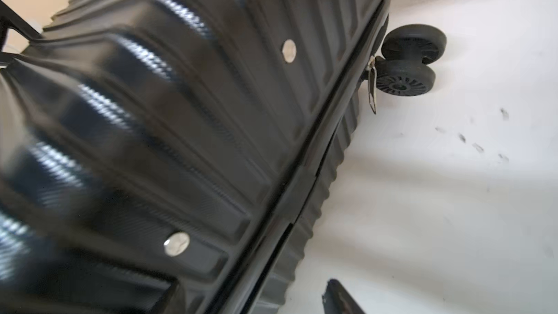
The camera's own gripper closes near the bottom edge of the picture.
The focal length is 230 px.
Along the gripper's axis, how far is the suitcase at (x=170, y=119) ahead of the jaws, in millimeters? Roughly 20 millimeters ahead of the tips.
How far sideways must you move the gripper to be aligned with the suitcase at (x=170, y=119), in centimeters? I'd say 2.9 centimeters left.
